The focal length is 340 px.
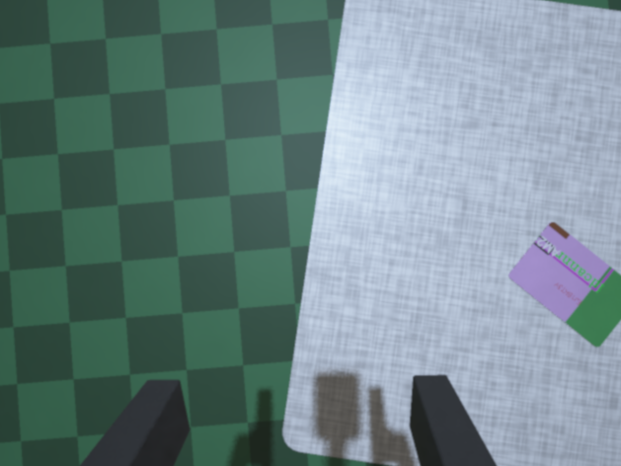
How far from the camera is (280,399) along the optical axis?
251mm

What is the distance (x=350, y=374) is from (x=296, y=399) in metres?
0.045

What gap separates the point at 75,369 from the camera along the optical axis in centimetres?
26.1

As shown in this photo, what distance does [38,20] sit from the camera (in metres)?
0.276

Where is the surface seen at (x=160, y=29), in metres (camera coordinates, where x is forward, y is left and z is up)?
(0.271, 0.114, 0.156)

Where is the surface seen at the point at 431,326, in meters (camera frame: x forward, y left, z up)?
(0.246, -0.092, -0.071)

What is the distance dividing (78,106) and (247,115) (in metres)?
0.130

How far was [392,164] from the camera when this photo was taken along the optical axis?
254 millimetres

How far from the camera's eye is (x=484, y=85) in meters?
0.253

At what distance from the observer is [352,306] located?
0.251m

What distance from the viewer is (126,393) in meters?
0.258

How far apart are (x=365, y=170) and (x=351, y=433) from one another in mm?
198

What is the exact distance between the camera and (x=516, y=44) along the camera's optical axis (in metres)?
0.253

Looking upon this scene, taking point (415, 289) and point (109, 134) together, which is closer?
point (415, 289)

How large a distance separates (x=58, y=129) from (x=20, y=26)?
86mm

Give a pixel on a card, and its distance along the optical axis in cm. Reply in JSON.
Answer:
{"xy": [575, 284], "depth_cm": 24.1}
